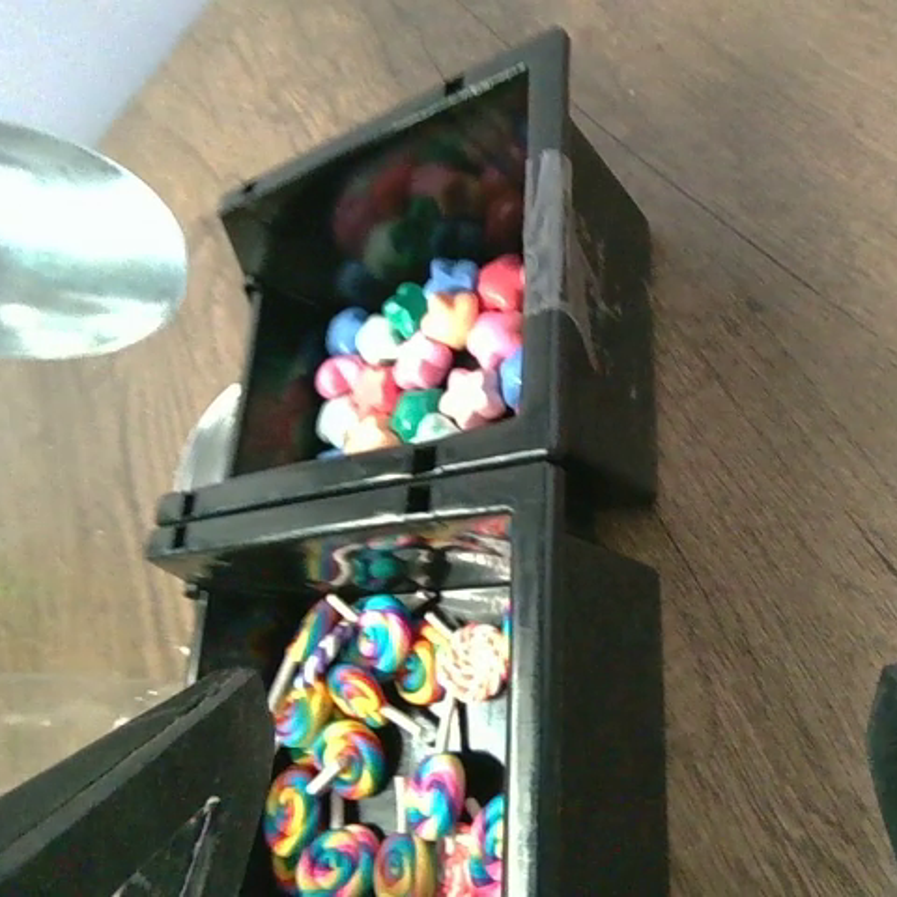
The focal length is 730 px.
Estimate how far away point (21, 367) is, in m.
0.500
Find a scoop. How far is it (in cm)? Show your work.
Position in the image: (71, 247)
Edge pixels: (74, 144), (74, 355)
Apparent span = 355 - 144 = 211 px
Real span: about 5.3 cm
Depth = focal length * real span / apparent span = 730 * 5.3 / 211 = 18.3 cm
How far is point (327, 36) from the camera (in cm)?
41.7
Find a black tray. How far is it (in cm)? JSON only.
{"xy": [600, 275], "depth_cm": 20.5}
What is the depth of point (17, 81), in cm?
55.6
